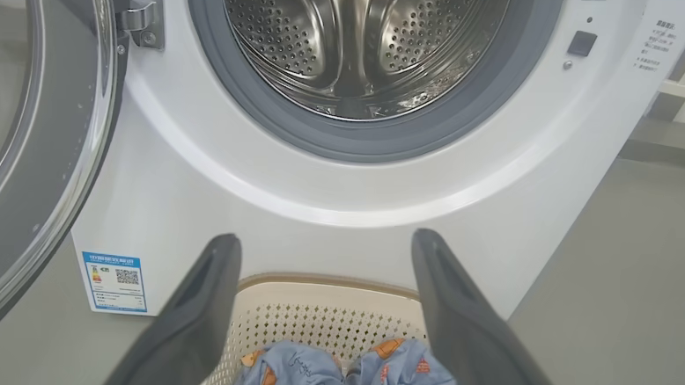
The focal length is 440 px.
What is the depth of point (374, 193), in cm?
49.8
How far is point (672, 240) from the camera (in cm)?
97.8
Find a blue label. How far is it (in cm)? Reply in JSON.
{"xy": [113, 282], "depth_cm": 53.7}
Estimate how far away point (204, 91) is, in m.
0.410
